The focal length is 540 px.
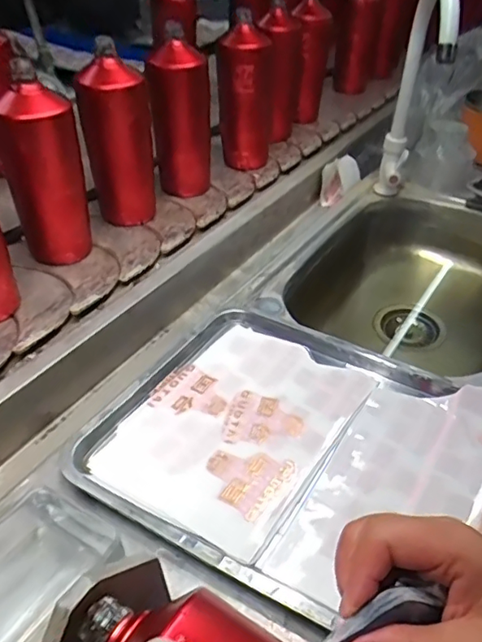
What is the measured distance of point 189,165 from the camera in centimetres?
83.4

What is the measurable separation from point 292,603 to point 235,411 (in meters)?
0.205

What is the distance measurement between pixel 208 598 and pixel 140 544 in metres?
0.167

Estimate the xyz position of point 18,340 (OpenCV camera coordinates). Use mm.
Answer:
(-229, 22, 579)

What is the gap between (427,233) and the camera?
0.965m

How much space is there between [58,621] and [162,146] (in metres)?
0.693

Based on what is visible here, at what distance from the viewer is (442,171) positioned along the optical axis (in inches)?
36.87

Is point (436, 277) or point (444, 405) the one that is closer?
point (444, 405)

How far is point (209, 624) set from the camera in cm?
25.9

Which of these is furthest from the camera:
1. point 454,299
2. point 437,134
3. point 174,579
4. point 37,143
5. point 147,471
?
point 437,134

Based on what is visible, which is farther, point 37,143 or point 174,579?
point 37,143

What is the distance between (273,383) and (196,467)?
12.8cm

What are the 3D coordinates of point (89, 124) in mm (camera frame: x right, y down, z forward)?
(-184, -239, 709)

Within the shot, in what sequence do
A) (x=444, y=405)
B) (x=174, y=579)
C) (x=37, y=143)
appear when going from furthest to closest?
1. (x=37, y=143)
2. (x=444, y=405)
3. (x=174, y=579)

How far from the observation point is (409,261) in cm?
88.4

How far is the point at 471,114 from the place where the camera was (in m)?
1.023

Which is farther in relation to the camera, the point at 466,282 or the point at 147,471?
the point at 466,282

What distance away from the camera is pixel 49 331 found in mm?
591

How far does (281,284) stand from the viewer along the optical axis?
73.3 centimetres

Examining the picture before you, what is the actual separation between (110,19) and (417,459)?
1.659 metres

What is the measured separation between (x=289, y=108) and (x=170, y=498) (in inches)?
31.60

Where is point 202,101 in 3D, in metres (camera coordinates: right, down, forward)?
(-0.051, -0.302, 0.789)

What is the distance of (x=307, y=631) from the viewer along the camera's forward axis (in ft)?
1.182
